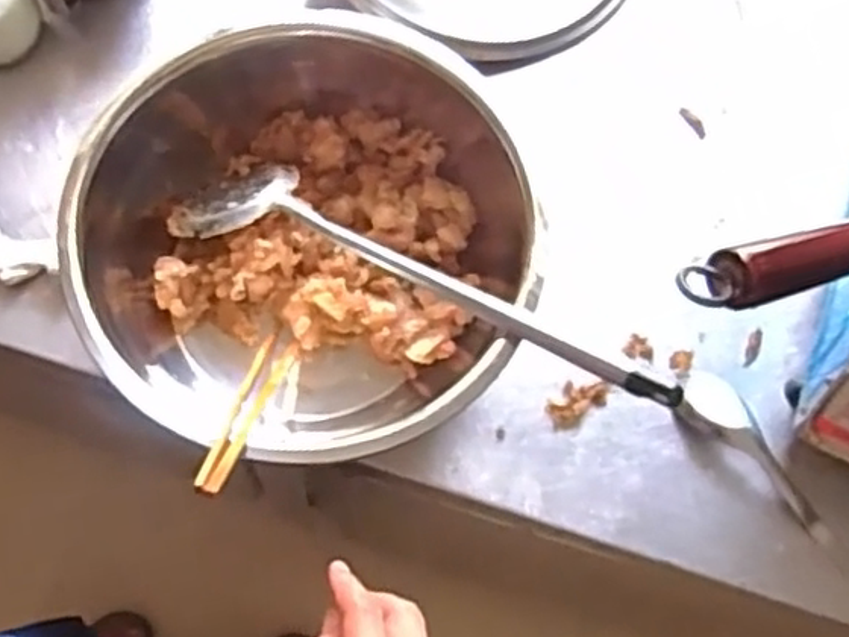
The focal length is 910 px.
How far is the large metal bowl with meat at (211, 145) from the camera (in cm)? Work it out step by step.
Opposite edges: (55, 239), (540, 239)
True size ≈ 36.6 cm
Apparent size = 540 - 55 = 485 px
Distance from the camera = focal length · true size / apparent size = 910 · 36.6 / 485 = 68.7 cm
